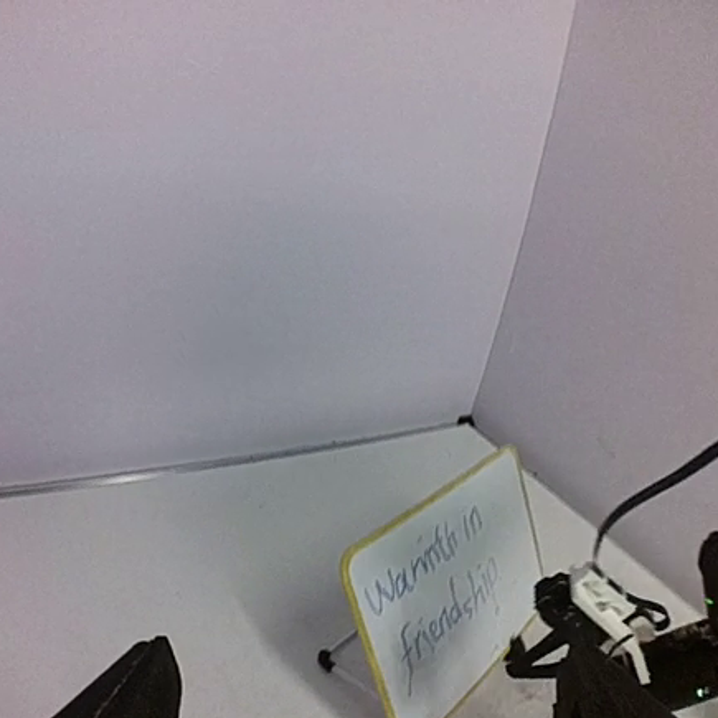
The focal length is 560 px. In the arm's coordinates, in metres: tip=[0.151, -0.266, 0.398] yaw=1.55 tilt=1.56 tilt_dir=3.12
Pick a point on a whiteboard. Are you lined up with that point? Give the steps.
Whiteboard: pixel (441, 581)
Where the gripper would land if lowered straight down: below the picture
Error right in the picture ~ 0.122 m
Error up in the picture ~ 0.298 m
Picture right, in the arm's axes = (cos(yaw), sin(yaw)) = (cos(1.55), sin(1.55)) = (0.021, 1.000)
Picture up, in the arm's axes = (-sin(yaw), cos(yaw)) = (-1.000, 0.021)
Move = error right * picture right + error up * picture up = 0.122 * (0.021, 1.000) + 0.298 * (-1.000, 0.021) = (-0.295, 0.128) m
Target = tip + move = (0.151, -0.266) + (-0.295, 0.128) = (-0.144, -0.138) m
Distance to move = sqrt((-0.295)**2 + 0.128**2) = 0.322 m
Lined up (within 0.02 m)? 0.322 >= 0.02, so no
